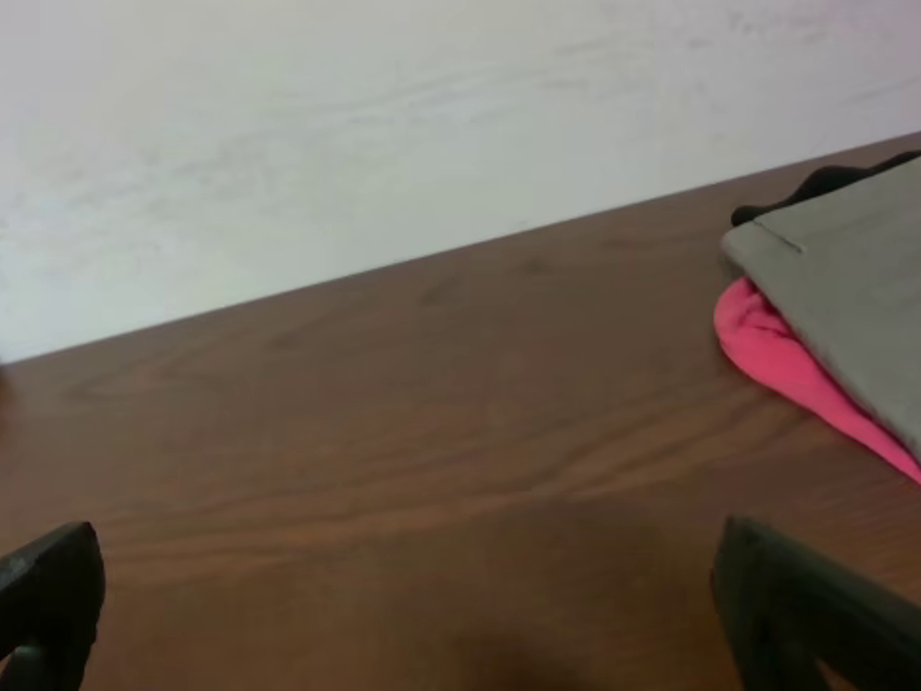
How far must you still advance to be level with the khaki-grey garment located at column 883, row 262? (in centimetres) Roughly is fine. 28cm
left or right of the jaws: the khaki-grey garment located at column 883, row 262 right
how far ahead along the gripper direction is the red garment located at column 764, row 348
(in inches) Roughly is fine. 10in
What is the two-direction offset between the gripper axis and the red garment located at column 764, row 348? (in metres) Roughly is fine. 0.21m right; 0.08m down
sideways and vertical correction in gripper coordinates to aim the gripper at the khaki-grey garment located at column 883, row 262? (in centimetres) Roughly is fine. 28cm right; 4cm down
